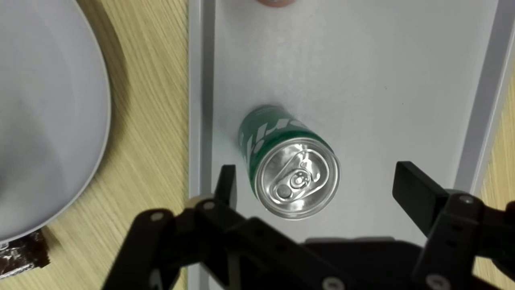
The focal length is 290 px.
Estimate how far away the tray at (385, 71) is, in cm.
28.9
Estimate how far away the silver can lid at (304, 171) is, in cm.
17.5
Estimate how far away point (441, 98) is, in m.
0.297
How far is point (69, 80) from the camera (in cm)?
23.9
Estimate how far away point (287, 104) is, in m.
0.276
